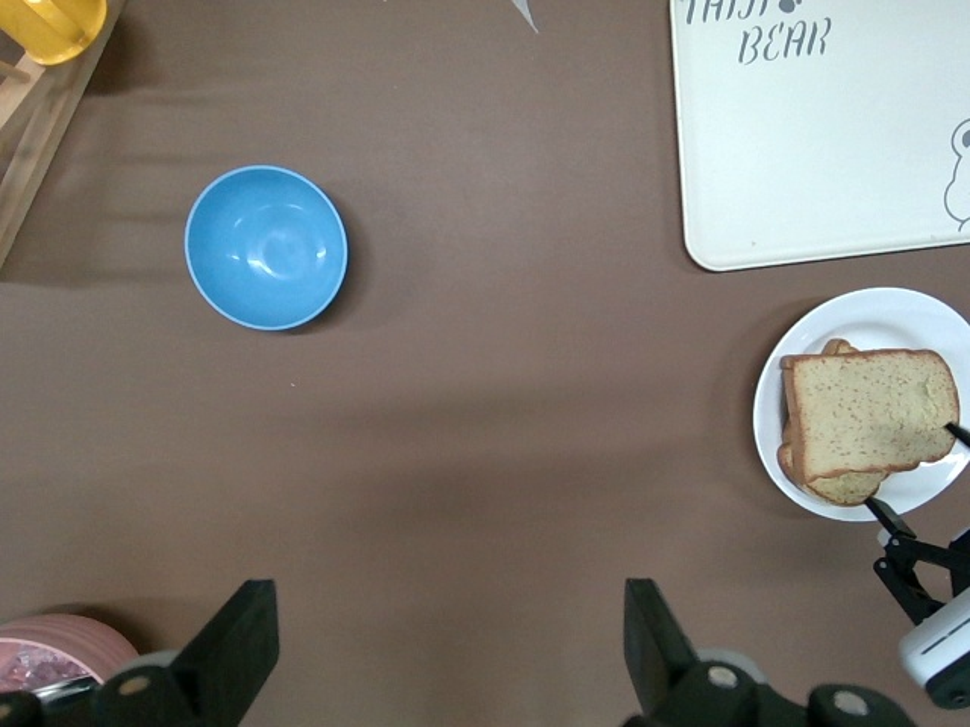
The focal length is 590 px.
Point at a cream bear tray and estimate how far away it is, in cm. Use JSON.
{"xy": [819, 150], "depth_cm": 53.0}
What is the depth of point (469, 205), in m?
0.533
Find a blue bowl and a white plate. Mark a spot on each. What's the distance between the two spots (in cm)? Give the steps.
Blue bowl: pixel (267, 246), depth ≈ 52.8 cm
White plate: pixel (910, 306), depth ≈ 52.9 cm
Gap across the image ≈ 58.5 cm
Depth gap = 52.9 - 52.8 = 0.1 cm
Total distance = √(gap across the image² + depth gap²) = √(58.5² + 0.1²) = 58.5 cm
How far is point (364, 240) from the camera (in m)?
0.536
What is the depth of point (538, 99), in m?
0.519
